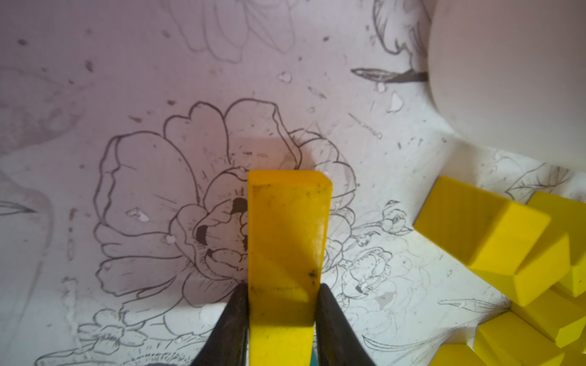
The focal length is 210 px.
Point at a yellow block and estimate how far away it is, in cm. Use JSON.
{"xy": [290, 196], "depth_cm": 7.0}
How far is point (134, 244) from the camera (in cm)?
7.9
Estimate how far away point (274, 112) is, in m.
0.076
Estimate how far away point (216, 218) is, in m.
0.083
